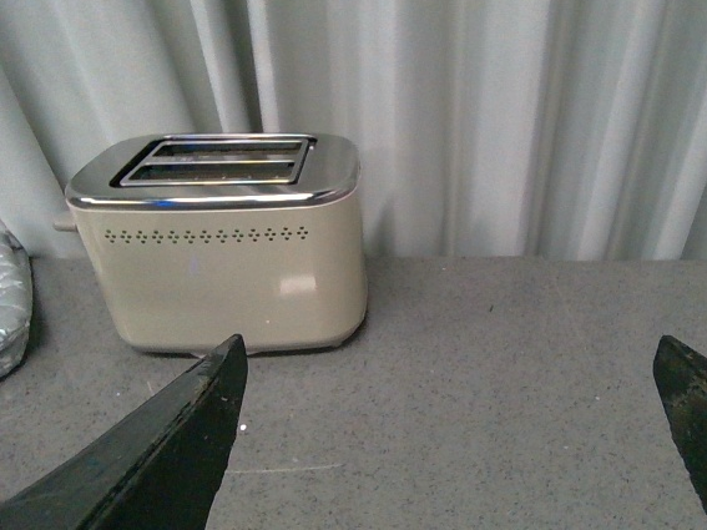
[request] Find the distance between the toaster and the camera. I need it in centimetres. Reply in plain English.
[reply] From the viewpoint of this photo, the toaster is 41.9 centimetres away.
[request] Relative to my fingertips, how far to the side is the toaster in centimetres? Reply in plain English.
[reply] In the left-right direction, the toaster is displaced from the claw by 15.6 centimetres left.
